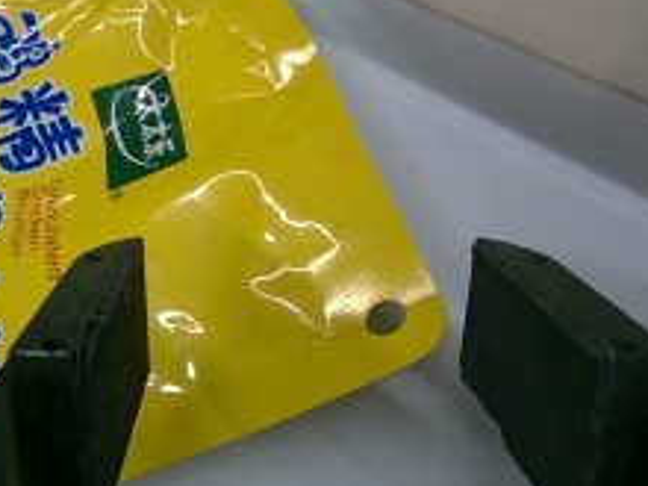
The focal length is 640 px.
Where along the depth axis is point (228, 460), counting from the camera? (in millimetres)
117 millimetres

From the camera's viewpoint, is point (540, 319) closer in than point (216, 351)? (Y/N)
Y

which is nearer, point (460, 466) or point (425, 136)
point (460, 466)

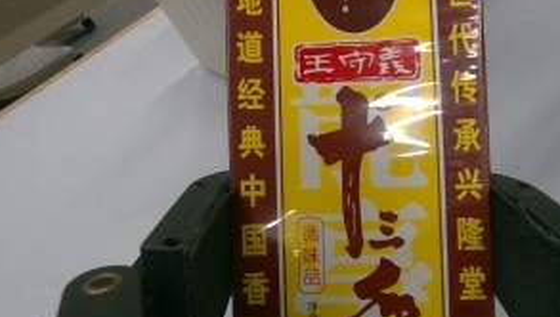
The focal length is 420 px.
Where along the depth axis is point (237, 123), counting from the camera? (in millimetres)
86 millimetres

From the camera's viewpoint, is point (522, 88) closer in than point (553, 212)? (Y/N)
N

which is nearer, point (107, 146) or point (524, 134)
point (524, 134)

